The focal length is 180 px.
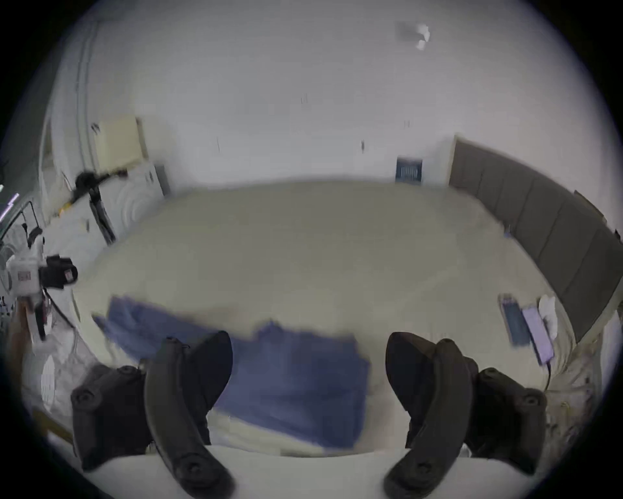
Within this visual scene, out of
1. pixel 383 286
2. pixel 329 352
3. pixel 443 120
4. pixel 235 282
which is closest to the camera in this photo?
pixel 329 352

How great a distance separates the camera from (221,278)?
48.4cm

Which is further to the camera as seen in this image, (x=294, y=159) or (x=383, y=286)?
(x=294, y=159)

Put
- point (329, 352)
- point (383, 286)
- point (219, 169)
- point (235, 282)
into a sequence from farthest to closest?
point (219, 169)
point (235, 282)
point (383, 286)
point (329, 352)

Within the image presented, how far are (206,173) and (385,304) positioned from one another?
1.451m

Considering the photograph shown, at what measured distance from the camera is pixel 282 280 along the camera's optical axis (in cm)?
47.0

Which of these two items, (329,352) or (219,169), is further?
(219,169)

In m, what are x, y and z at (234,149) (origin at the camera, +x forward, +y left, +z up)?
(1.077, 0.532, 0.685)

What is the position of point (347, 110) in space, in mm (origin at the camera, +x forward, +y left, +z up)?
(860, -207, 806)

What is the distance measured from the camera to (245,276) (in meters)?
0.487

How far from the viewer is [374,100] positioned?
797mm

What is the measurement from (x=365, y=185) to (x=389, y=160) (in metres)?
0.223

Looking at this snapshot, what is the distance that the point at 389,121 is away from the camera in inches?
33.52

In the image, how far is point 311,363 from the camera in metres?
0.283

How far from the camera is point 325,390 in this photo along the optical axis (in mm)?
243

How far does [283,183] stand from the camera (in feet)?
3.821

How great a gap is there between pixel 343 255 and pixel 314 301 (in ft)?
0.611

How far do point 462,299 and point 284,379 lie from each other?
0.436 meters

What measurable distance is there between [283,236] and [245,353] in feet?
1.419

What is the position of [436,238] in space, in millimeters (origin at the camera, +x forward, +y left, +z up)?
(560, -443, 40)

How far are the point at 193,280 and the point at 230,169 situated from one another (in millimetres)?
975

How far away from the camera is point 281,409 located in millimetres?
220
